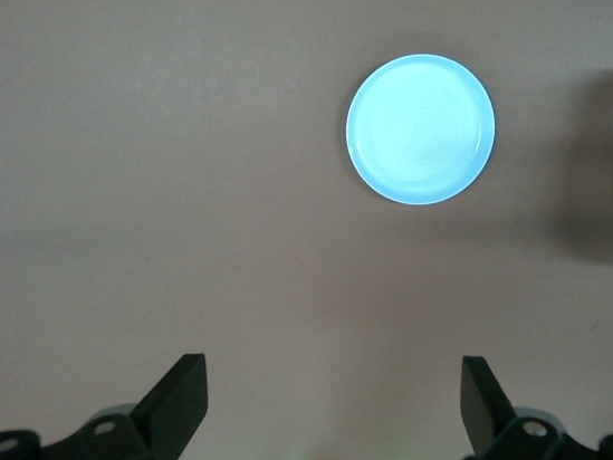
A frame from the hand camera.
* **in-plane offset from the tool axis to the light blue plate at (420,117):** Right: 8.5cm, up: 15.4cm
* **TCP to the light blue plate at (420,117) along tool axis:** 40.2cm
